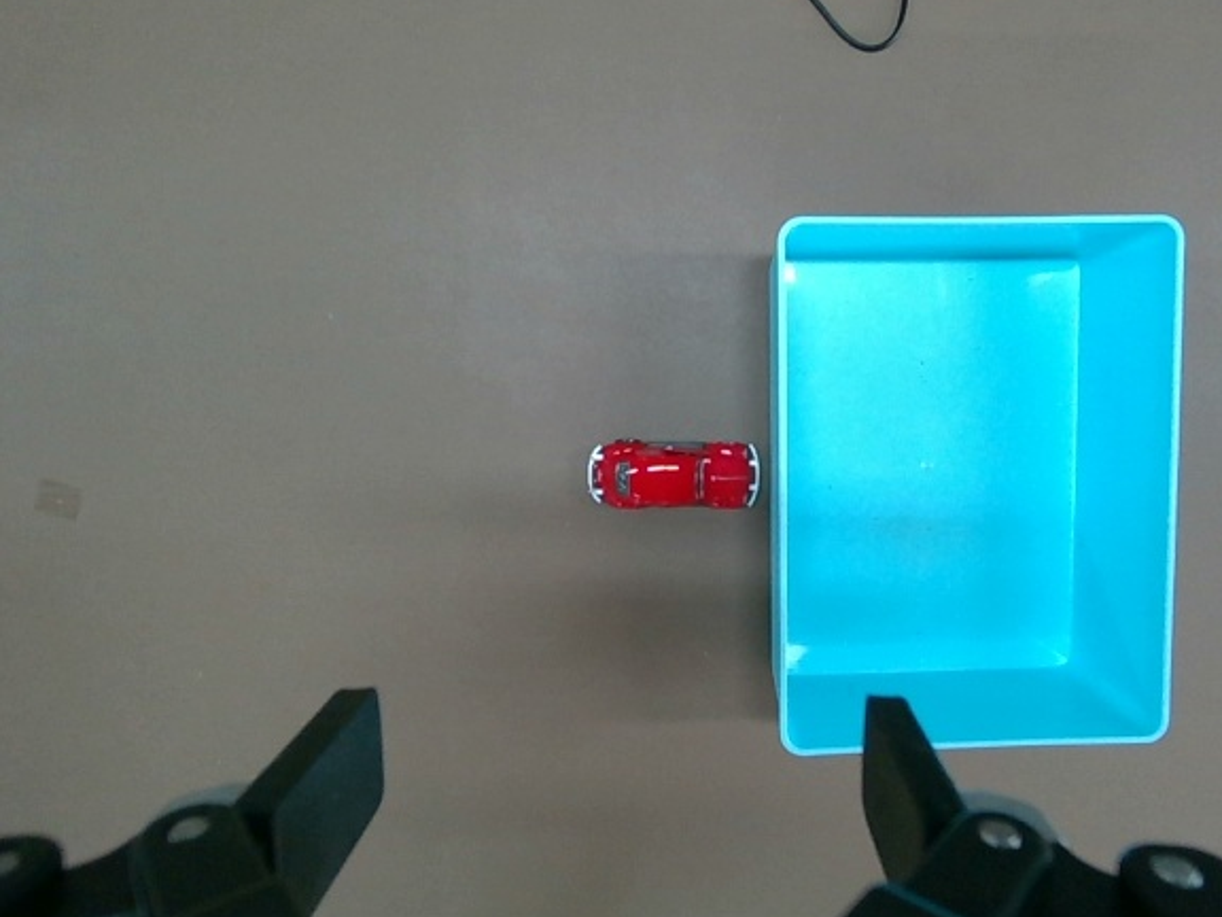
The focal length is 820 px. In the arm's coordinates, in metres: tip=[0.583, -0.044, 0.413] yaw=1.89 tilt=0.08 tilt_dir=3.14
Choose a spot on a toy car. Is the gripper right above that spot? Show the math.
Toy car: pixel (633, 476)
Going straight down, the gripper lands at: (647, 486)
Gap right in the image ≈ -0.009 m
Gap up in the image ≈ 0.007 m
Image right, in the arm's axes = (cos(yaw), sin(yaw)) = (cos(1.89), sin(1.89)) = (-0.314, 0.949)
Image up, in the arm's axes = (-sin(yaw), cos(yaw)) = (-0.949, -0.314)
Move = gap right * image right + gap up * image up = -0.009 * (-0.314, 0.949) + 0.007 * (-0.949, -0.314) = (-0.004, -0.011) m
New position = tip + move = (0.583, -0.044) + (-0.004, -0.011) = (0.579, -0.055) m
Length of the move = sqrt((-0.004)^2 + (-0.011)^2) = 0.012 m
Lined up (within 0.02 m)? 0.012 < 0.02, so yes
